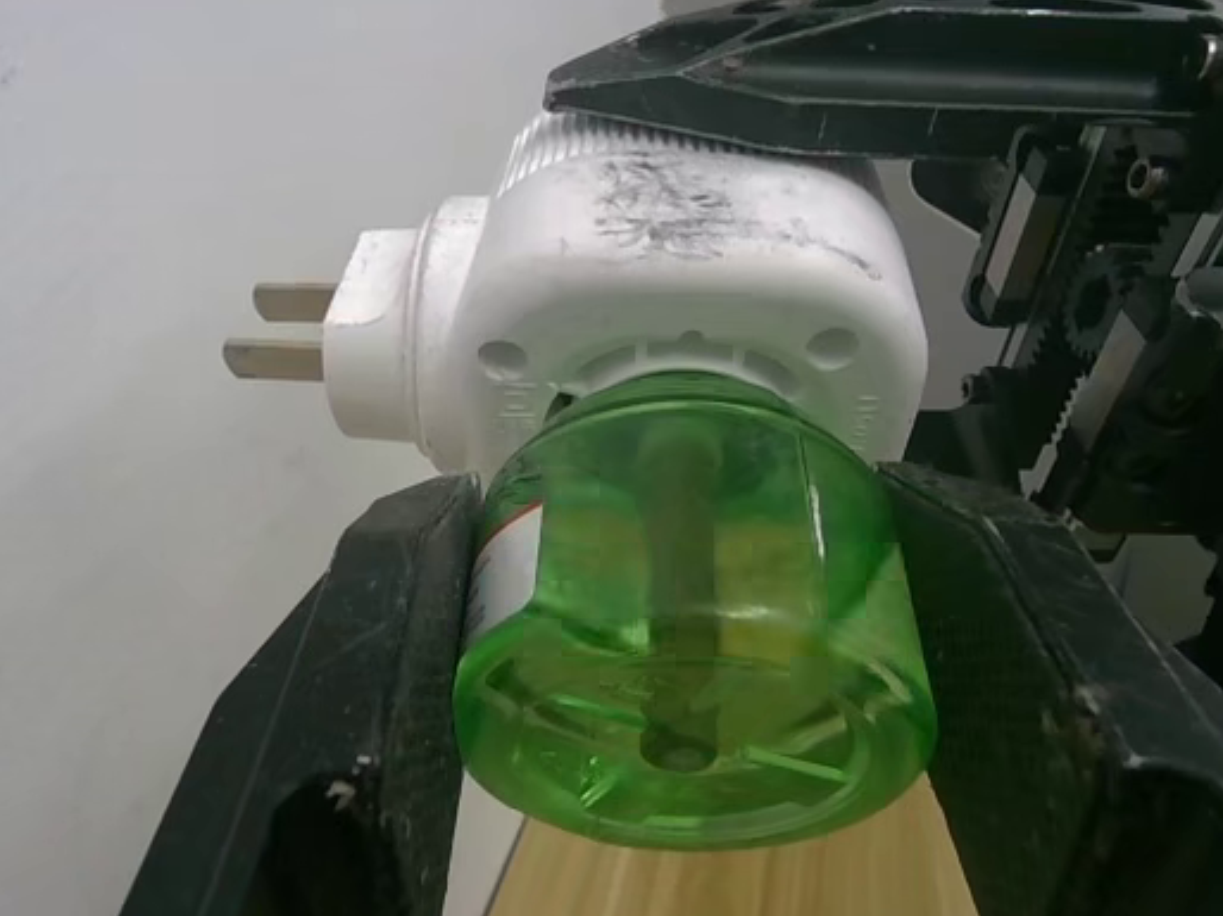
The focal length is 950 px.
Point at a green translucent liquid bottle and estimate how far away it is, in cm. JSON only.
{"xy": [693, 622], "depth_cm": 6.9}
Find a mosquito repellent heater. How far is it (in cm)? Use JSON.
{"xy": [674, 265], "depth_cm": 8.5}
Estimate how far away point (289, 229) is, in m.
0.225
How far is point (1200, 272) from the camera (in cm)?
9.7
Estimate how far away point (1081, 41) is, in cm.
9.2
